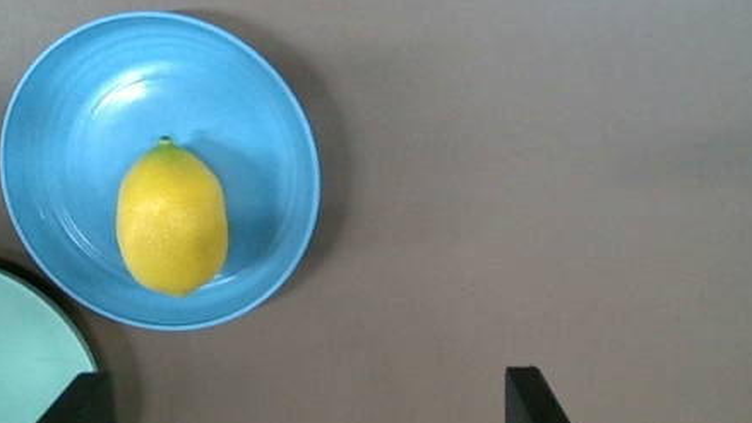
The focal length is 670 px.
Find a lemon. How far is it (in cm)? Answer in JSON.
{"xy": [170, 214], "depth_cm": 36.1}
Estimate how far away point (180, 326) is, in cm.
41.2
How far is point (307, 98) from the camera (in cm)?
40.3
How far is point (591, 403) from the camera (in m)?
0.424
